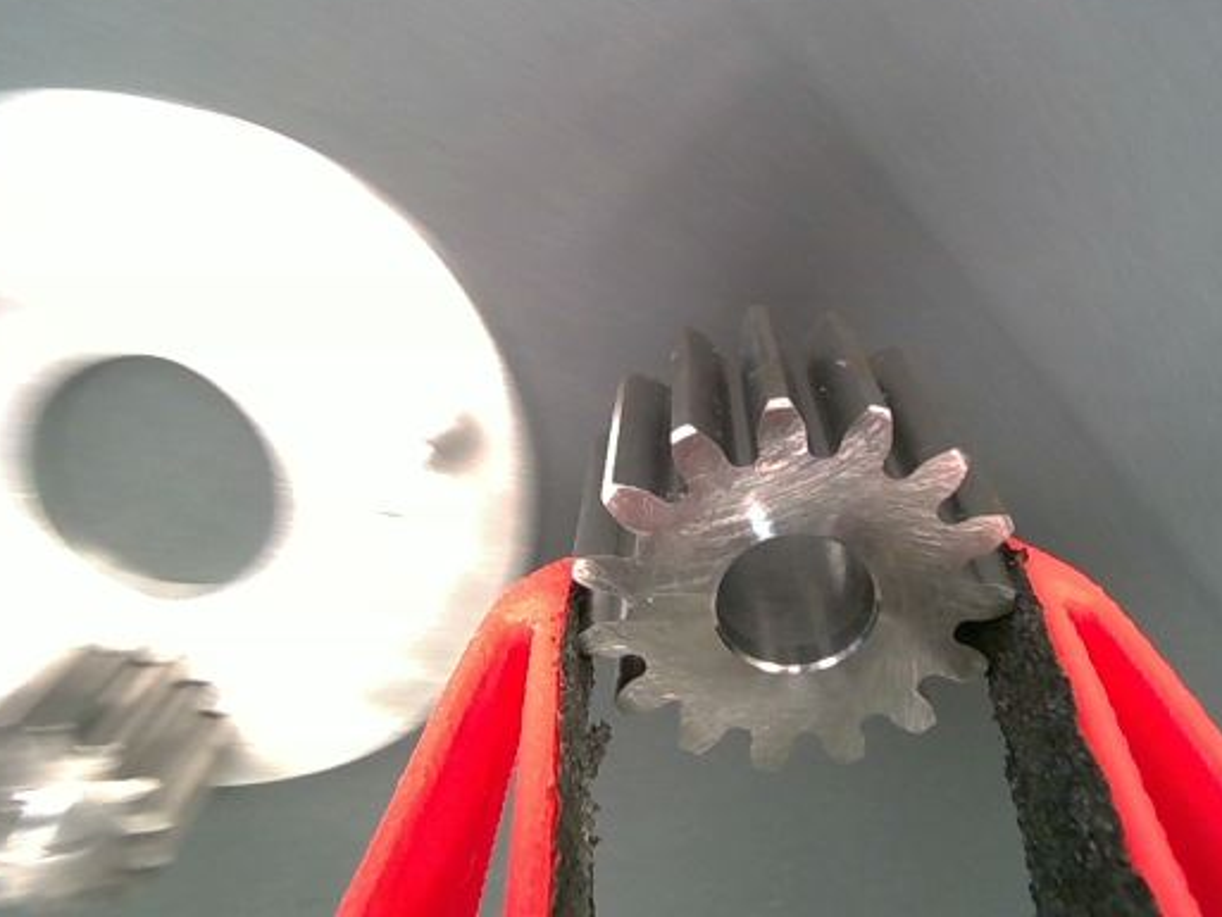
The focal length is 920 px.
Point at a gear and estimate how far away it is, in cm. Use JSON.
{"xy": [775, 560], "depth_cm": 9.2}
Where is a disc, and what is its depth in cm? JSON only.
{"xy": [108, 225], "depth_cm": 15.2}
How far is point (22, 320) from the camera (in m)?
0.157
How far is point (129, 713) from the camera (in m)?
0.166
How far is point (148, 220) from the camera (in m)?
0.152
